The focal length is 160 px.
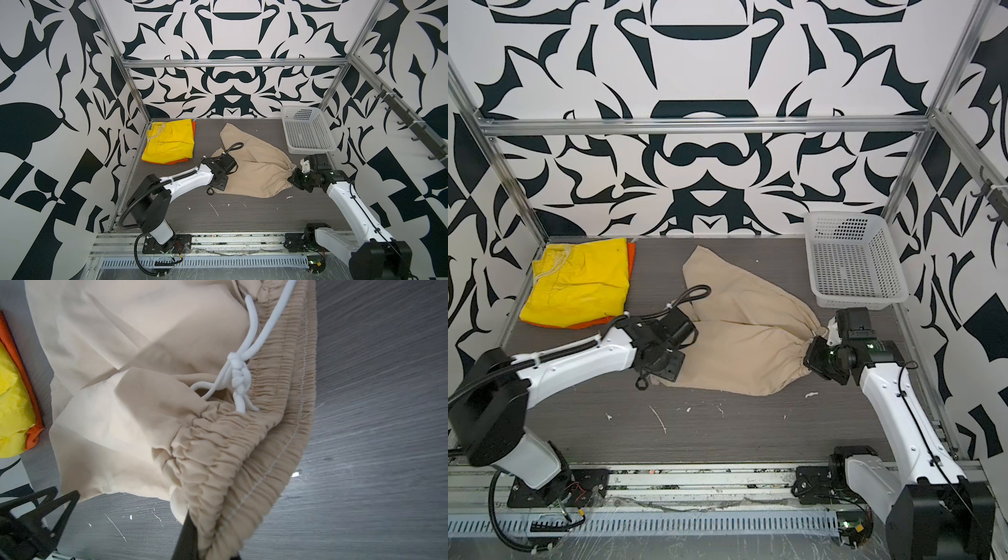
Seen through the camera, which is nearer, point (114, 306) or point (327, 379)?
point (327, 379)

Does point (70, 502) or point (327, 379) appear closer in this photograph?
point (327, 379)

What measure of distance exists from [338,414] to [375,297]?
0.084 meters

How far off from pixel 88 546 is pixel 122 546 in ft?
0.591

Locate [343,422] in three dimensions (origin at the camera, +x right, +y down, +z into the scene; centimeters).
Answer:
(10.5, 0.2, 15.1)

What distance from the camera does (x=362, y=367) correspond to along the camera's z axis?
5.50 inches

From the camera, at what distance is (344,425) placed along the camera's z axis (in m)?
0.151

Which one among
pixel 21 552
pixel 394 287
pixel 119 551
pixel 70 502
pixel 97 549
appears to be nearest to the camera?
pixel 394 287

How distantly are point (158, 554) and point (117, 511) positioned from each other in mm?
120

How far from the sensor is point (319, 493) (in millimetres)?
169

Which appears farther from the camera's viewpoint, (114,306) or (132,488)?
(132,488)

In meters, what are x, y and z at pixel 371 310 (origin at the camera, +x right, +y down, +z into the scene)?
(0.111, -0.077, 0.132)

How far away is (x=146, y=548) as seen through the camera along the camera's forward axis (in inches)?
12.11

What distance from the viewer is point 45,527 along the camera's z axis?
0.215 meters

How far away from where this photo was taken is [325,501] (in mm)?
168

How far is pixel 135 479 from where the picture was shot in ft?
0.848

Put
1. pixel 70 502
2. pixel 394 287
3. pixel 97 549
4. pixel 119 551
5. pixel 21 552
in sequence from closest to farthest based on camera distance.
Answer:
pixel 394 287
pixel 21 552
pixel 70 502
pixel 119 551
pixel 97 549

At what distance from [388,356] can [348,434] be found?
6.2 centimetres

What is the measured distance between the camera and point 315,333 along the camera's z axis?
0.143 meters

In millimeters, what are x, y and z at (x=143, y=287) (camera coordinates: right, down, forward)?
(-96, -147, 185)

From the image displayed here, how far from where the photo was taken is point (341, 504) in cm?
16.3

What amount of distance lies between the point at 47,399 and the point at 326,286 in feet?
1.833

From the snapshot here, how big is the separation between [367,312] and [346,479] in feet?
0.430
